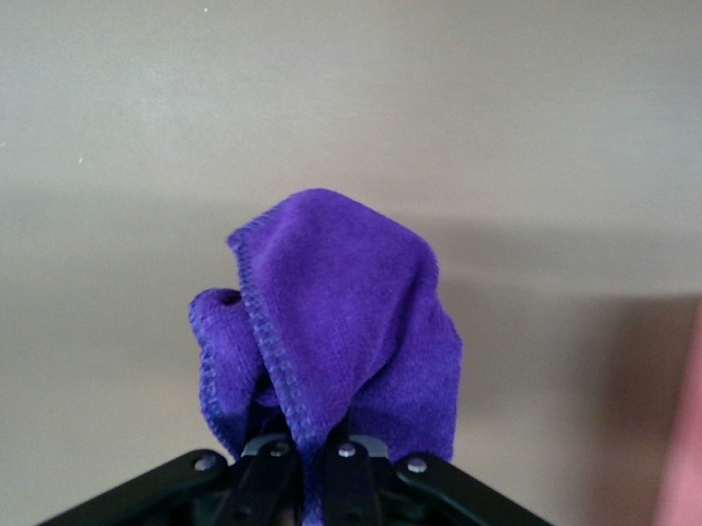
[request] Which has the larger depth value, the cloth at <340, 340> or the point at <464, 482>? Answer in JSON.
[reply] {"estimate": "cloth at <340, 340>"}
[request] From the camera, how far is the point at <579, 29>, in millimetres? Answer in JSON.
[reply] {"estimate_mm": 252}
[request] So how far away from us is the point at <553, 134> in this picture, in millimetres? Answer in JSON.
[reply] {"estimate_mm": 266}
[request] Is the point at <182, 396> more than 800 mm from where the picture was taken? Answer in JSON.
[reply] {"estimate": false}
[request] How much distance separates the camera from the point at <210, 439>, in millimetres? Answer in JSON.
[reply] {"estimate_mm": 334}
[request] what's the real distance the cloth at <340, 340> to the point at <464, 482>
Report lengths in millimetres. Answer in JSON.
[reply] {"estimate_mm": 57}
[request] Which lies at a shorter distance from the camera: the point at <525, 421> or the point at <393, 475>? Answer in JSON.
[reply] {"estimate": "point at <393, 475>"}
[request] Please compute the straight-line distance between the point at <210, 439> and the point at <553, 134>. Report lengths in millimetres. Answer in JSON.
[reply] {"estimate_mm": 333}
